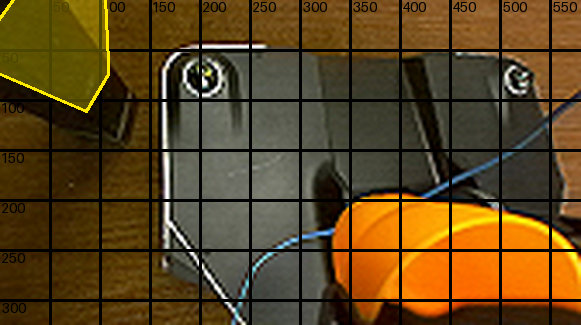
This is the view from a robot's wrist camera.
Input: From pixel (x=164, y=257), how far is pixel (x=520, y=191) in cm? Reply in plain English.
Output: Pixel (x=520, y=191) lies at a distance from pixel (x=164, y=257) of about 56.2 centimeters.
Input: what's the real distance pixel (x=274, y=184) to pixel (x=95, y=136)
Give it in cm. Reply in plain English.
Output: Pixel (x=274, y=184) and pixel (x=95, y=136) sit about 31.4 centimeters from each other.
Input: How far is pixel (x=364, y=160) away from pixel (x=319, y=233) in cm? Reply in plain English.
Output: Straight-line distance, pixel (x=364, y=160) to pixel (x=319, y=233): 15.0 centimeters.
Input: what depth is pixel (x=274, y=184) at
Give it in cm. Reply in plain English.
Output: Pixel (x=274, y=184) is at a depth of 43.0 centimeters.
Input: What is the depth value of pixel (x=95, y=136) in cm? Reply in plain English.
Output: Pixel (x=95, y=136) appears at a camera distance of 50.8 centimeters.
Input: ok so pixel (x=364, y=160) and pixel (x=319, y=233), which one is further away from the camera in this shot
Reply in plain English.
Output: In terms of distance to the camera, between pixel (x=364, y=160) and pixel (x=319, y=233) the larger belongs to pixel (x=364, y=160).
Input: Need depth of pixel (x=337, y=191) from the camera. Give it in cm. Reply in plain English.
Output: From the viewpoint of this photo, pixel (x=337, y=191) is 44.2 centimeters away.
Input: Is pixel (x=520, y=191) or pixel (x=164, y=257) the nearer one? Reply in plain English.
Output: Pixel (x=520, y=191) and pixel (x=164, y=257) differ in depth, and the closer of them is pixel (x=164, y=257).
